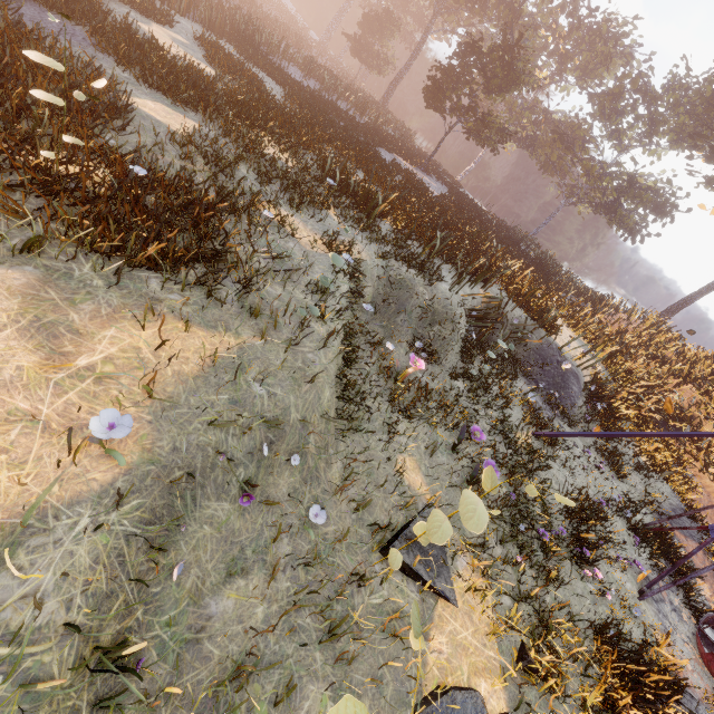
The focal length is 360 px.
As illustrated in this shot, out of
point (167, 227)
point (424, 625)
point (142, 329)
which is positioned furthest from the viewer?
point (167, 227)

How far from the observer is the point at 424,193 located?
1839 cm

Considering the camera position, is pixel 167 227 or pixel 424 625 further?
pixel 167 227

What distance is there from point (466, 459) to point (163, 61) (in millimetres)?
11657

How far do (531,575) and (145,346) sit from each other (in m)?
6.63

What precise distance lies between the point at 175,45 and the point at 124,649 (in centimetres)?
1562

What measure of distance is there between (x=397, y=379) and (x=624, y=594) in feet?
19.7

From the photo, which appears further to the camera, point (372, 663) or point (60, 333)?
point (372, 663)

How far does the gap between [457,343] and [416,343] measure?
4.71 ft

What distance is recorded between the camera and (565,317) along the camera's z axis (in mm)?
17578

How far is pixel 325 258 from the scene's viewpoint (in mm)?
7062

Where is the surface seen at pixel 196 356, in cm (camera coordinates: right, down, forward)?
(-167, -1, 373)

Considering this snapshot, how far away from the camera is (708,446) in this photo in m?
16.2

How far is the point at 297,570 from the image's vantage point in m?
3.93

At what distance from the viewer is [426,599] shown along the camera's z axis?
4.54 meters

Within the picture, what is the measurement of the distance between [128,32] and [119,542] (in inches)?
489

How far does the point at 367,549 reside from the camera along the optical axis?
4.55 meters

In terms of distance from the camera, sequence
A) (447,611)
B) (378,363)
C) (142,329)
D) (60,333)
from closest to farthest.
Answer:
(60,333), (142,329), (447,611), (378,363)

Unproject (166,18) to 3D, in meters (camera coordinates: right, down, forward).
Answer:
(-7.08, -12.60, 13.28)

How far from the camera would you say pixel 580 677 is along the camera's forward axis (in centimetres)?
505

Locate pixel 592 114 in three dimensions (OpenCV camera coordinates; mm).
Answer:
(24413, -25106, 36938)

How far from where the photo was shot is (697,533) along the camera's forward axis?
10570 millimetres
